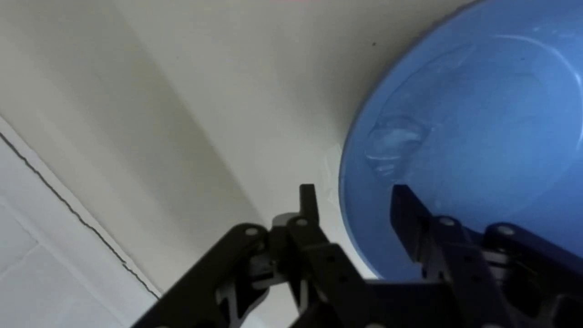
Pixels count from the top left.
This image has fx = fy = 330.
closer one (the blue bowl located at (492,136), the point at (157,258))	the blue bowl located at (492,136)
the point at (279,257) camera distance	4.6 inches
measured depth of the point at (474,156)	8.1 inches
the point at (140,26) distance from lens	7.8 inches
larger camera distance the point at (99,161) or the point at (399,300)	the point at (99,161)
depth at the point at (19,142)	9.2 inches
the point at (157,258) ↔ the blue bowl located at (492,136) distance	10.2 inches
